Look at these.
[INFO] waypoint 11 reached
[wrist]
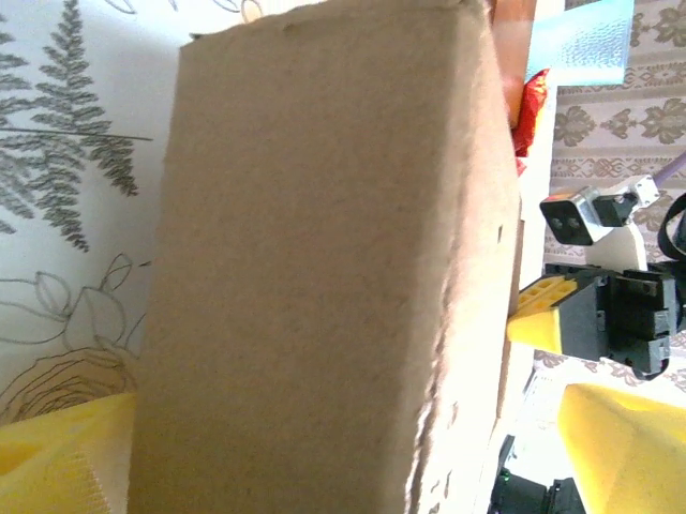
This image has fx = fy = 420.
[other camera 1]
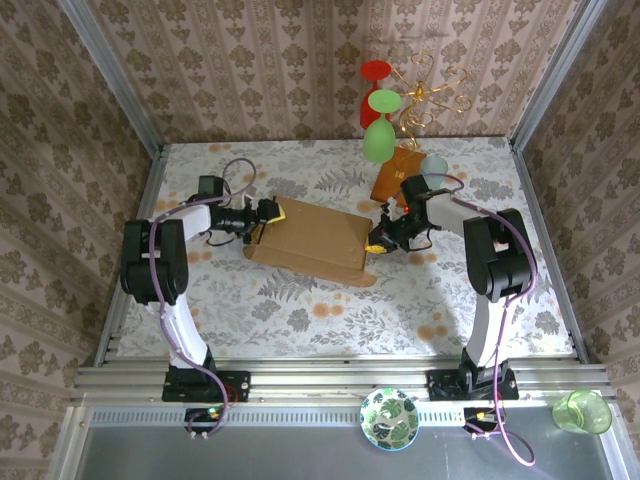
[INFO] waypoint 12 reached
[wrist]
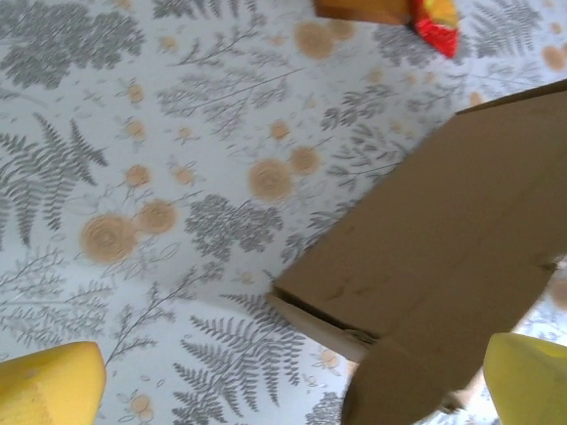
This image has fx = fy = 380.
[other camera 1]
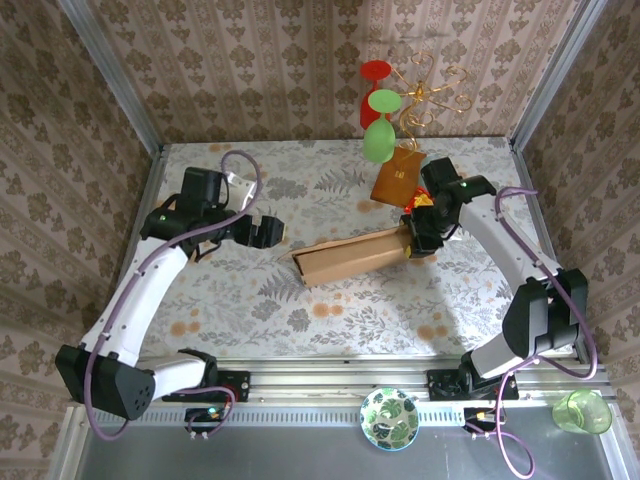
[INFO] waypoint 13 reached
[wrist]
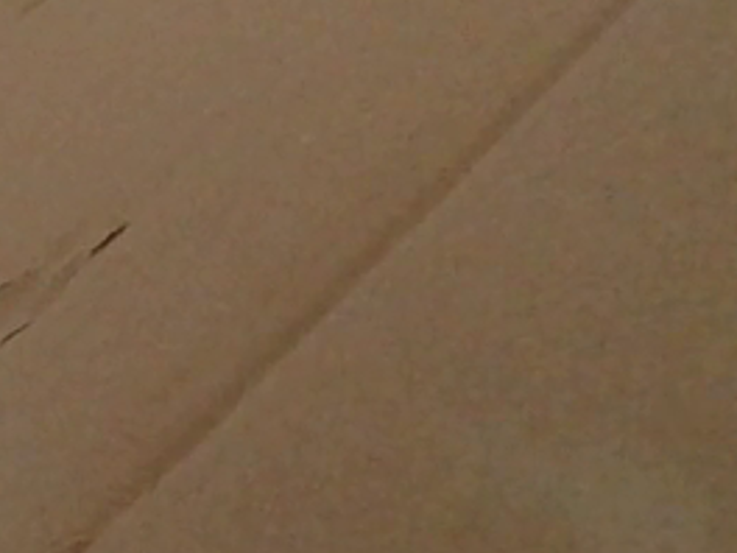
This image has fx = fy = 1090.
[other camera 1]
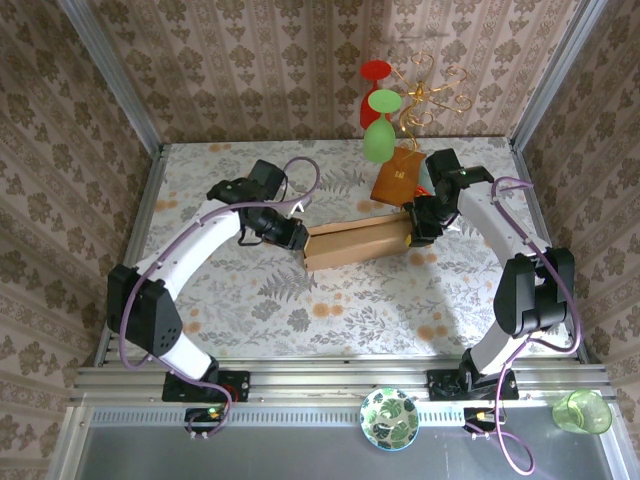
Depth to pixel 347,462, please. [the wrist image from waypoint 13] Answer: 9.4 centimeters or so.
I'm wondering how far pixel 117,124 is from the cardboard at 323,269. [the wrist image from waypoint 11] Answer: Roughly 8.3 centimeters.
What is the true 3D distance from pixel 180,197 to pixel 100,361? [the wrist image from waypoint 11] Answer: I get 6.8 centimeters.
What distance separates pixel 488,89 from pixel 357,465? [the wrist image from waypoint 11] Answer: 5.6 centimeters
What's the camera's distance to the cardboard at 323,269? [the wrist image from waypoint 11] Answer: Depth: 6.0 centimeters.
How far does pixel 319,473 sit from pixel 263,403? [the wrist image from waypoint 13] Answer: Somewhere around 1.1 centimeters.
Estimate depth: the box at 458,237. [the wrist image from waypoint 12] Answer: 21.1 centimeters or so.
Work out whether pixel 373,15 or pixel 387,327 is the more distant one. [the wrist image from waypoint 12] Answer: Pixel 373,15 is further away.
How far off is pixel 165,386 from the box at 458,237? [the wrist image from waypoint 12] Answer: About 23.7 centimeters.
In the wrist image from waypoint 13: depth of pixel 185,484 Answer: Pixel 185,484 sits about 9.8 centimeters away.
